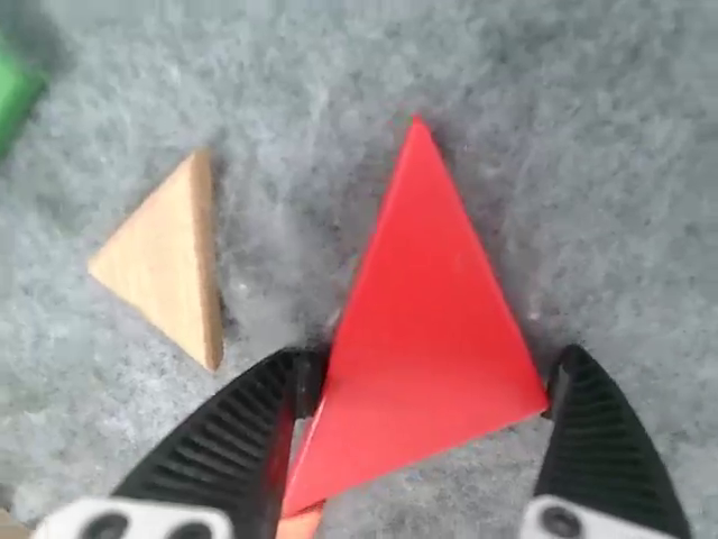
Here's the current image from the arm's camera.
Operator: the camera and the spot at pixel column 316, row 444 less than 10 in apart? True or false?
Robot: true
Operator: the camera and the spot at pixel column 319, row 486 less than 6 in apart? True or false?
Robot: true
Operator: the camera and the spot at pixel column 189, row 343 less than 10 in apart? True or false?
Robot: true
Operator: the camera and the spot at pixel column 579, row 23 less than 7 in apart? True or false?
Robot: true
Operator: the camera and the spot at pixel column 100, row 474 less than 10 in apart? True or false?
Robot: true
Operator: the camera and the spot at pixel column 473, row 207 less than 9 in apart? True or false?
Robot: true
